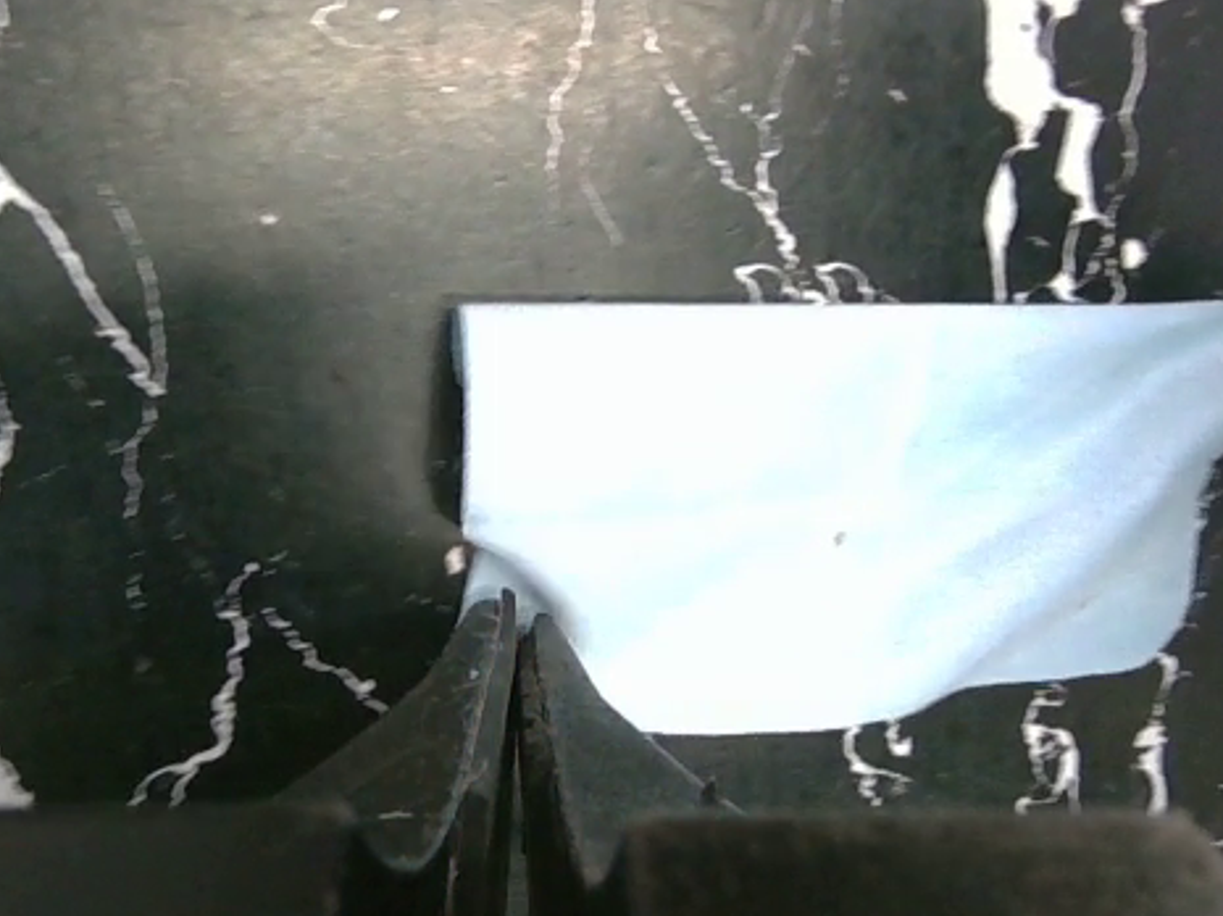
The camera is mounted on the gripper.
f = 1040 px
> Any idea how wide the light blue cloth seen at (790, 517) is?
Around 6.8 cm, I'd say.
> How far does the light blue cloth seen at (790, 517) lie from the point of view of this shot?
Looks like 15.9 cm.
